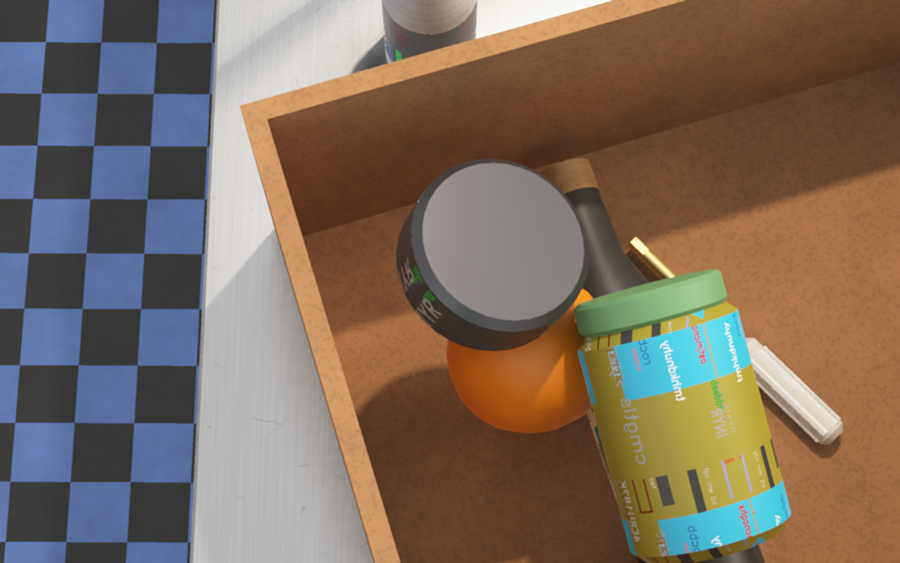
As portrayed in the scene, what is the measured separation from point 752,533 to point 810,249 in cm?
23.3

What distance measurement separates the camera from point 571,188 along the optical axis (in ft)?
3.005

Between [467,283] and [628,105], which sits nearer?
[467,283]

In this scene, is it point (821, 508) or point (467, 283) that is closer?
point (467, 283)

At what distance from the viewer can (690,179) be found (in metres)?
0.966

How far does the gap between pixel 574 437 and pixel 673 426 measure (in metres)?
0.160

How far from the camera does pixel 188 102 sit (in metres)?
1.783

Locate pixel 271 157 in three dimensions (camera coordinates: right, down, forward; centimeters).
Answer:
(-8.1, -5.6, 79.0)

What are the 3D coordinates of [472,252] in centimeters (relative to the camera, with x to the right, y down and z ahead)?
(1.0, -1.3, 78.3)

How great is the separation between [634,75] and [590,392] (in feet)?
0.589

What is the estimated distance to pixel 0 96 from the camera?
178.4 centimetres

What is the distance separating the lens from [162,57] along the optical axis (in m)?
1.798

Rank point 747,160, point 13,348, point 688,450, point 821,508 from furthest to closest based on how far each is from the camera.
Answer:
1. point 13,348
2. point 747,160
3. point 821,508
4. point 688,450

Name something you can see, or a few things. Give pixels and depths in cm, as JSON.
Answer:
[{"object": "jar", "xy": [681, 419], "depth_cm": 76.6}, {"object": "screwdriver", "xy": [770, 372], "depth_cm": 91.5}]

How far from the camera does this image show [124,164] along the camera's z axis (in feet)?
5.781

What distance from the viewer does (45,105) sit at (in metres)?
1.781

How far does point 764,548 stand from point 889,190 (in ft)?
0.700

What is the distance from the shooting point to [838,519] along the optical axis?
2.981ft
